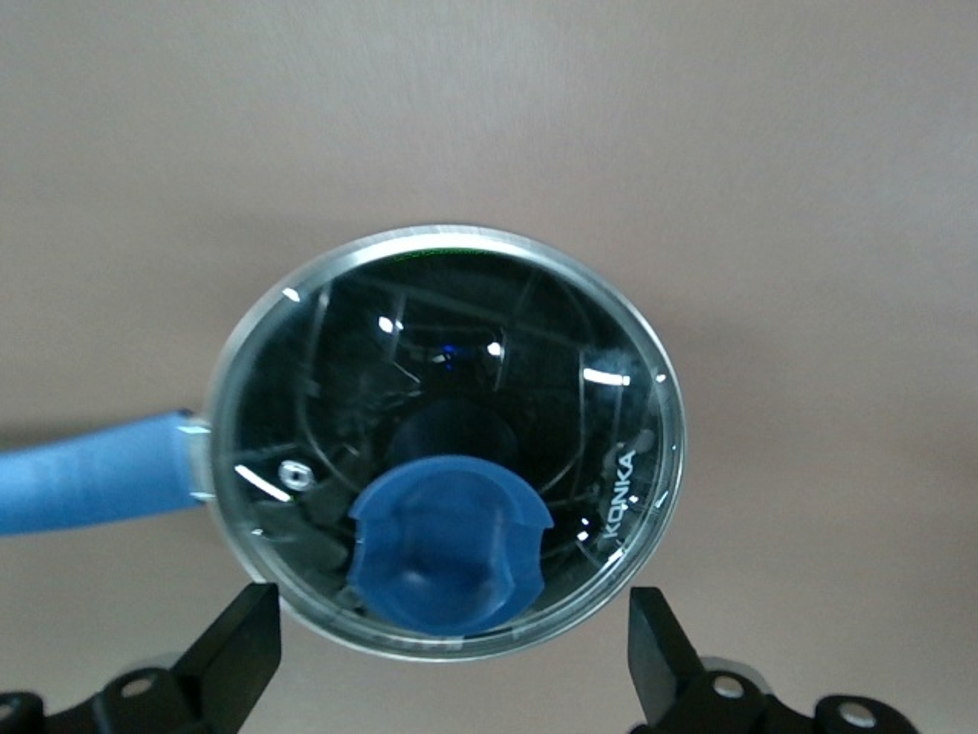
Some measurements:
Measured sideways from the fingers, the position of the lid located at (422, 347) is 1.5 centimeters left.
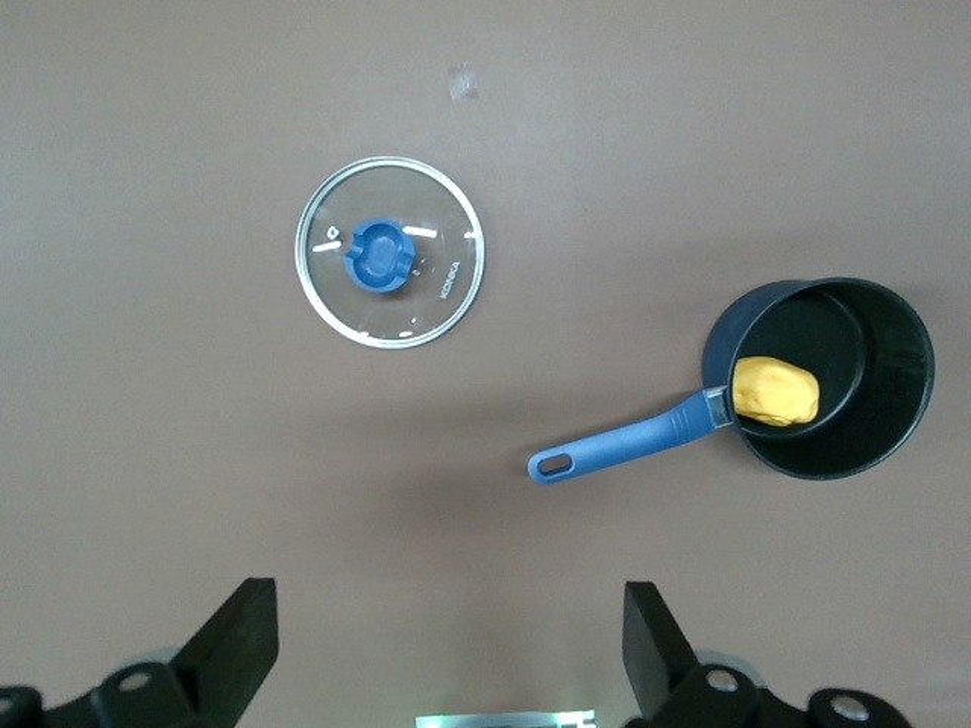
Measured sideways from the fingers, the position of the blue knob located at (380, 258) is 8.3 centimeters left.
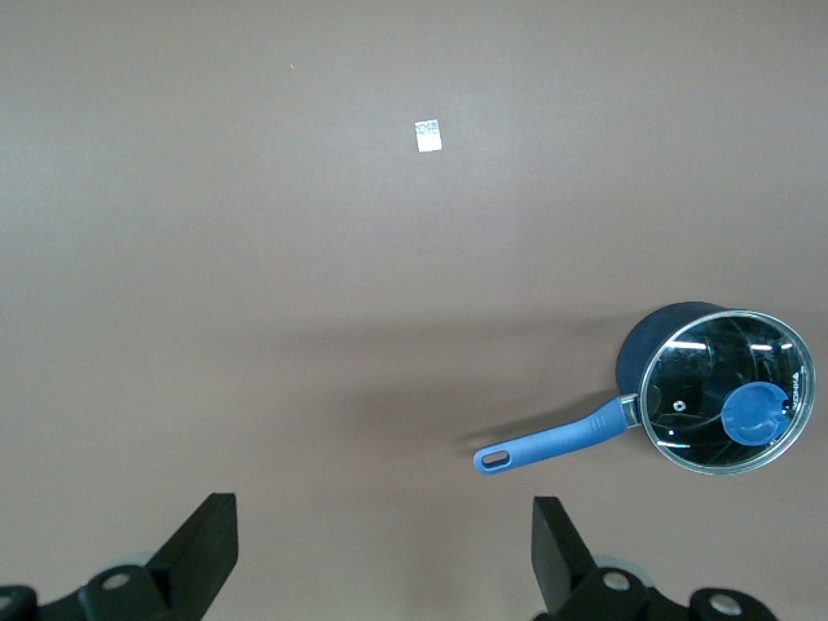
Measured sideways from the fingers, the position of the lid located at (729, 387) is 30.6 centimeters right.
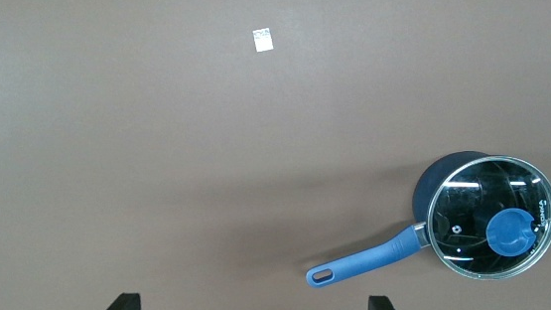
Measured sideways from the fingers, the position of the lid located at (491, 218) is 27.9 centimeters right.
